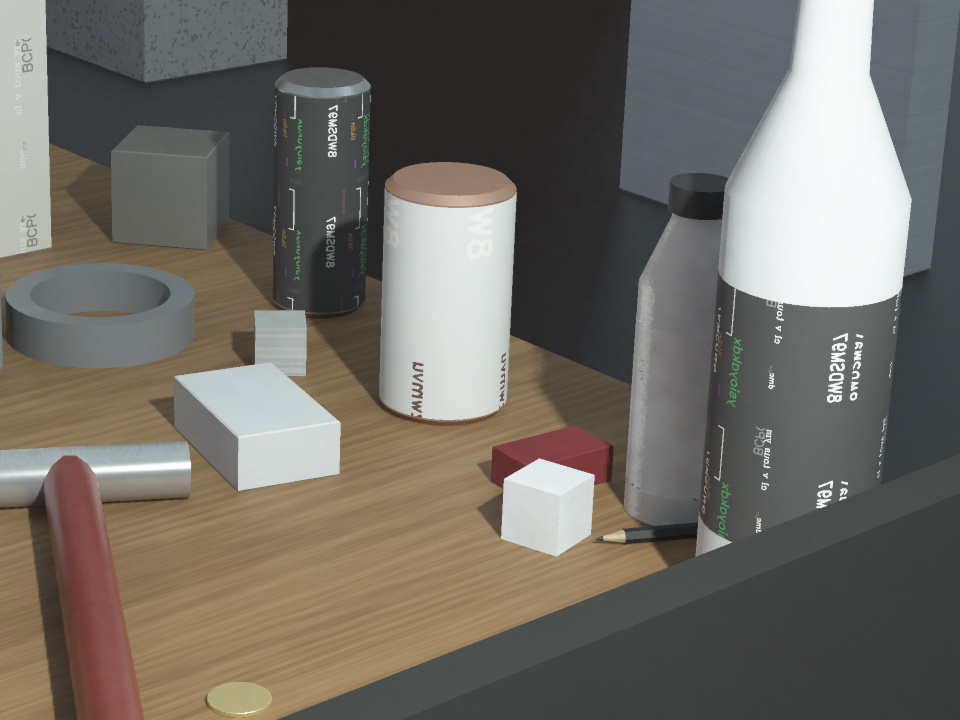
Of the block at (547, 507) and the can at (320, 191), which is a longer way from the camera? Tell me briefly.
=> The farther one is the can.
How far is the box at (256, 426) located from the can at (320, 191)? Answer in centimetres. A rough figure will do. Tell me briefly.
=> I get 23 cm.
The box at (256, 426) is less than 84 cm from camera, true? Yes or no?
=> No.
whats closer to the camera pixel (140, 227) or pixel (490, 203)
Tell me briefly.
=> Closer: pixel (490, 203)
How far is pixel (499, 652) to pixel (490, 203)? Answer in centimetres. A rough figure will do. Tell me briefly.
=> It's about 54 cm.
